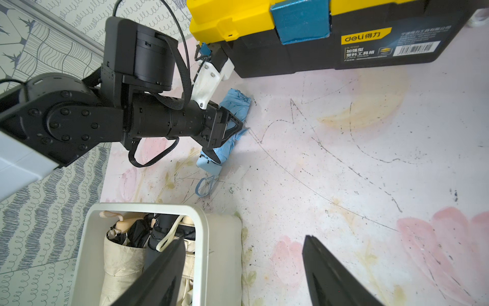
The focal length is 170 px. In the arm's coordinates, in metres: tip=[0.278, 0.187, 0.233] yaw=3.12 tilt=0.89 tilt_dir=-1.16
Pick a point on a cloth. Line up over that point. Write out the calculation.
Cloth: at (236, 102)
Spot straight below the gripper: (305, 223)
Error right in the picture ≈ -0.096 m
Error up in the picture ≈ 0.205 m
Picture right, in the arm's axes = (cos(yaw), sin(yaw)) = (cos(3.12), sin(3.12)) = (-1.000, 0.022)
Picture up, in the arm's axes = (-sin(yaw), cos(yaw)) = (-0.022, -1.000)
Move = error right × picture right + error up × picture up = -0.096 × (-1.000, 0.022) + 0.205 × (-0.022, -1.000) = (0.091, -0.207) m
Goal = tip + move = (0.278, 0.187) + (0.091, -0.207) = (0.369, -0.020) m
Distance to move = √(0.091² + (-0.207)²) = 0.226 m
Lined up already (within 0.02 m)? 0.226 ≥ 0.02, so no
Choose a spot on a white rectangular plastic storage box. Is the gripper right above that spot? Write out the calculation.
White rectangular plastic storage box: at (218, 228)
Spot straight below the gripper: (305, 223)
Error right in the picture ≈ -0.102 m
Error up in the picture ≈ -0.005 m
Picture right, in the arm's axes = (cos(yaw), sin(yaw)) = (cos(3.12), sin(3.12)) = (-1.000, 0.022)
Picture up, in the arm's axes = (-sin(yaw), cos(yaw)) = (-0.022, -1.000)
Move = error right × picture right + error up × picture up = -0.102 × (-1.000, 0.022) + (-0.005) × (-0.022, -1.000) = (0.102, 0.003) m
Goal = tip + move = (0.278, 0.187) + (0.102, 0.003) = (0.380, 0.190) m
Distance to move = √(0.102² + 0.003²) = 0.102 m
Lined up (within 0.02 m)? 0.102 ≥ 0.02, so no
